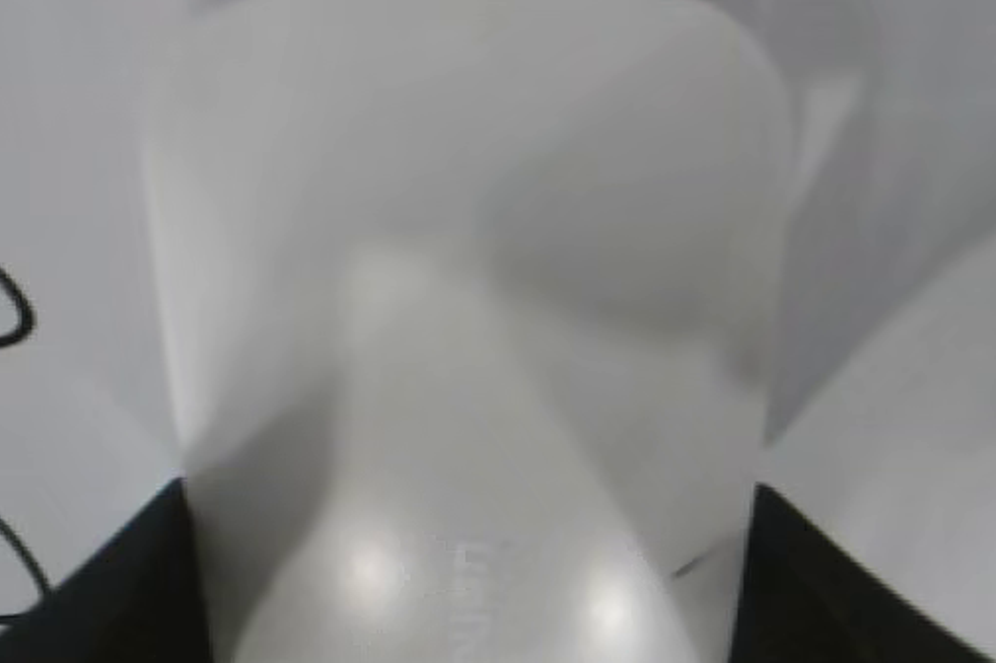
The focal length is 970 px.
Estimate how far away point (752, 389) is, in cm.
10.3
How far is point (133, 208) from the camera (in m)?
0.12
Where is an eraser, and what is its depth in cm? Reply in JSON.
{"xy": [472, 294], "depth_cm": 9.5}
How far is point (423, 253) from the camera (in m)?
0.09
